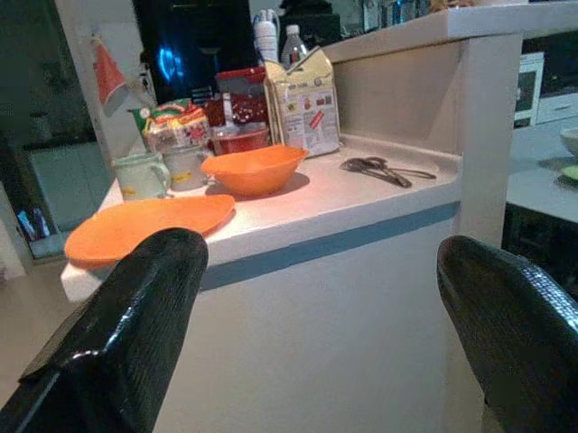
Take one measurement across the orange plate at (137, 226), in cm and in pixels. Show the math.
Real span ~ 22.9 cm
Edge pixels: (64, 248), (233, 198)
Span in the image = sqrt((233 - 64)**2 + (248 - 198)**2) = 176 px
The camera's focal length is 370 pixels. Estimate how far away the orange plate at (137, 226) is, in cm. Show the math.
Depth = focal length * real span / span in the image = 370 * 22.9 / 176 = 48.1 cm
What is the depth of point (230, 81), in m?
0.90
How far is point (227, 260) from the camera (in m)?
0.47
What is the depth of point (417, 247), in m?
0.60
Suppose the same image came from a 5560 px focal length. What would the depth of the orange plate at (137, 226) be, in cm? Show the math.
Depth = focal length * real span / span in the image = 5560 * 22.9 / 176 = 723.4 cm
